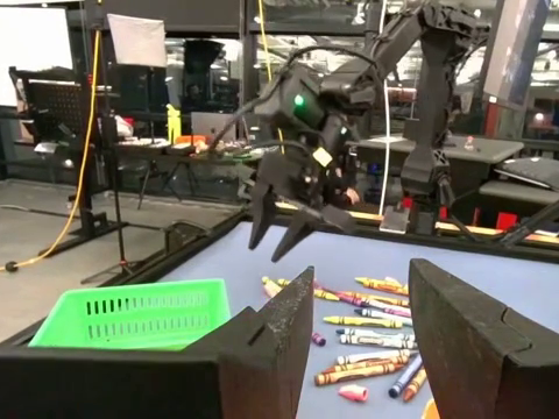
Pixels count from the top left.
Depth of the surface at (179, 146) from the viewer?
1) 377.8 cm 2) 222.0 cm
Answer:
2)
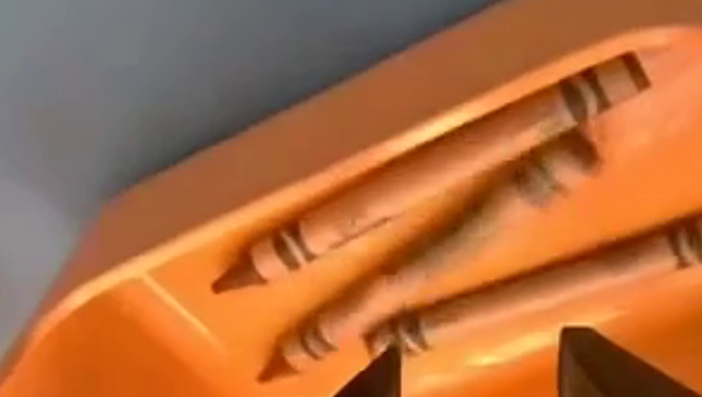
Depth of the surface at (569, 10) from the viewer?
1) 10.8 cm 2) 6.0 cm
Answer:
1)
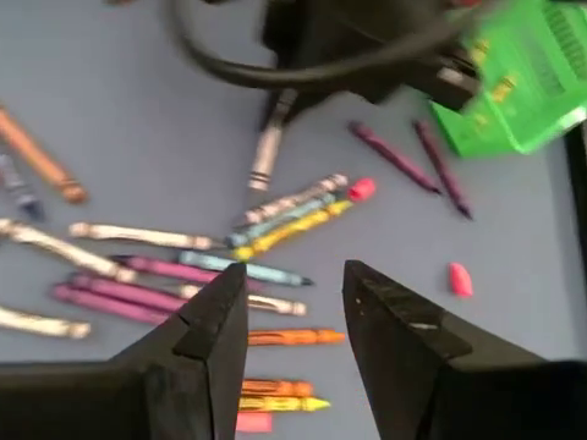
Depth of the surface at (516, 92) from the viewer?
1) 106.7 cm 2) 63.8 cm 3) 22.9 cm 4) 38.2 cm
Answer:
4)
